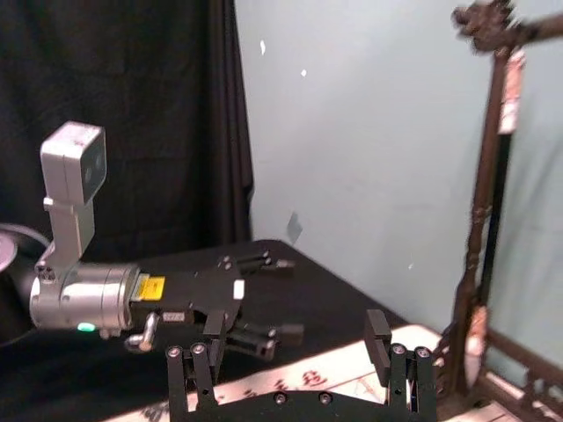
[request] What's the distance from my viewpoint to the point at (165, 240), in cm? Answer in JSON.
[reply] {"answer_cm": 89.1}
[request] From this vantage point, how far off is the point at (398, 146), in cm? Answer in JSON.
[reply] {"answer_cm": 50.8}
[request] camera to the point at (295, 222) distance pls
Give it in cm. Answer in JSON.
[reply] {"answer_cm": 80.3}
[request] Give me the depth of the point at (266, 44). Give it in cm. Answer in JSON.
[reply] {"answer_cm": 82.7}
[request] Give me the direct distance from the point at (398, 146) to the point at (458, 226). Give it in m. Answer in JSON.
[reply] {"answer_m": 0.148}
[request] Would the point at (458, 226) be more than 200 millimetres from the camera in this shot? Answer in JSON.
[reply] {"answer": true}
